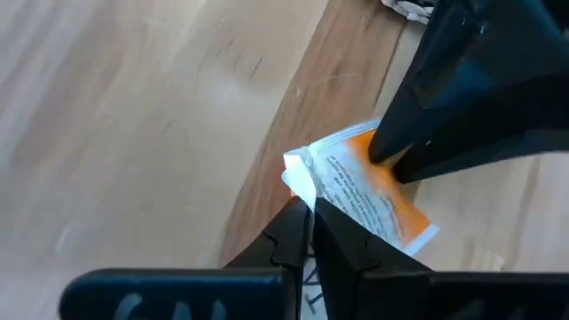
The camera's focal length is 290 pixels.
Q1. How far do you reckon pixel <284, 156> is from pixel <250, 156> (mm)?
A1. 14

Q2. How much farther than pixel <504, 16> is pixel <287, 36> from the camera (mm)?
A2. 38

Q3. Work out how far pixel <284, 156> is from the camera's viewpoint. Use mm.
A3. 118

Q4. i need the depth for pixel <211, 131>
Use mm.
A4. 106

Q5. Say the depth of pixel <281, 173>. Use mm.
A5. 118

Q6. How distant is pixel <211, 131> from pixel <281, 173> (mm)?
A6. 32

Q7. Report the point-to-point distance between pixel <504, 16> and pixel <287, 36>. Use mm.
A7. 73

